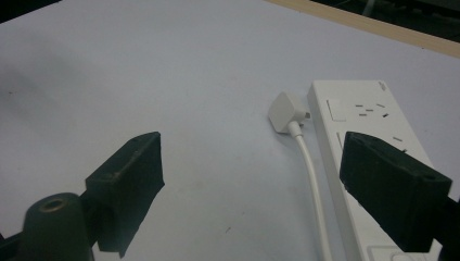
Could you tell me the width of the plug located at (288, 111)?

~3.8 centimetres

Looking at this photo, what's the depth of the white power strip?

~25.4 centimetres

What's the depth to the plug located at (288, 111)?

~24.3 centimetres

